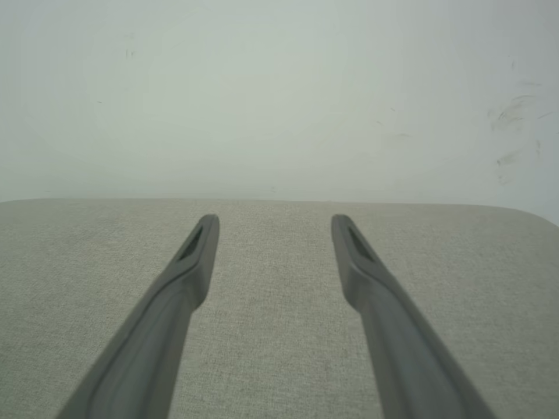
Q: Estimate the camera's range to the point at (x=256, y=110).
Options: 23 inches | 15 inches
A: 23 inches
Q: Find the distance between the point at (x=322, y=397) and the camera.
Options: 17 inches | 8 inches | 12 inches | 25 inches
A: 8 inches
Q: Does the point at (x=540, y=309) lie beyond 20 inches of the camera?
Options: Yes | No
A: No
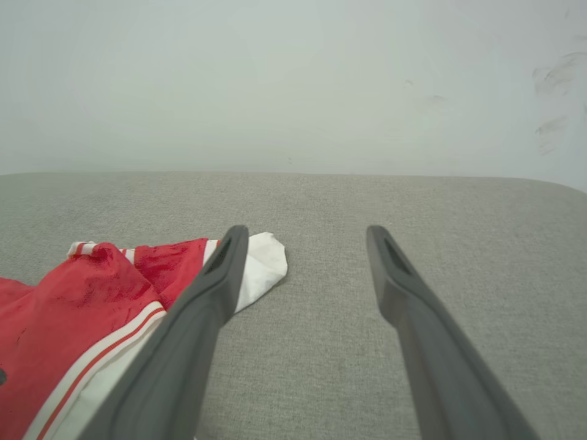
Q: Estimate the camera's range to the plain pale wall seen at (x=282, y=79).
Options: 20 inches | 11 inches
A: 20 inches
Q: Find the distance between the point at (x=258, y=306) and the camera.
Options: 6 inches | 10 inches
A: 10 inches
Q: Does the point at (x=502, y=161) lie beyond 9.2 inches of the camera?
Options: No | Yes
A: Yes
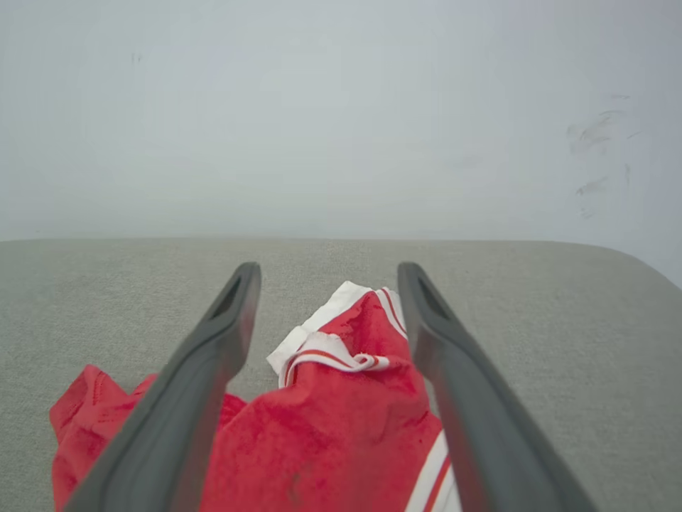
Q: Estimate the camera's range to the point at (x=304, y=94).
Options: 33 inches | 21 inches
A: 21 inches
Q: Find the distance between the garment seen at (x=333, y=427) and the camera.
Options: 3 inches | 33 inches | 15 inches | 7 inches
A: 7 inches
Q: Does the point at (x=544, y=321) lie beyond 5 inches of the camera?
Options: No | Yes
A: Yes
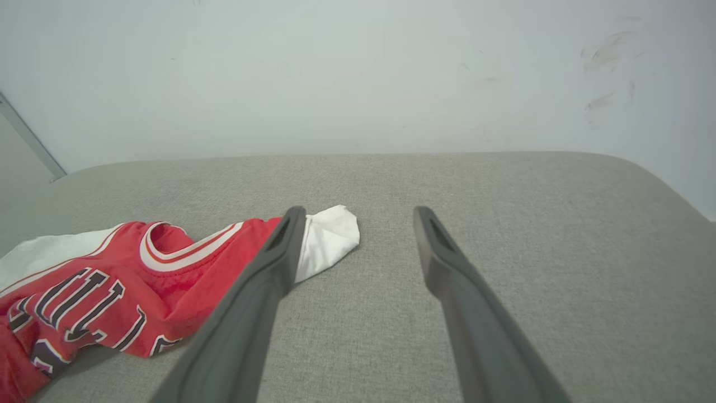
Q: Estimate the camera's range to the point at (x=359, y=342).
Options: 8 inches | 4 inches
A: 8 inches
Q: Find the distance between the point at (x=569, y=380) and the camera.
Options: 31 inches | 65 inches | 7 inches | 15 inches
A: 7 inches
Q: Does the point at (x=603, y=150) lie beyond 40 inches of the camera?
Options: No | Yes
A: No
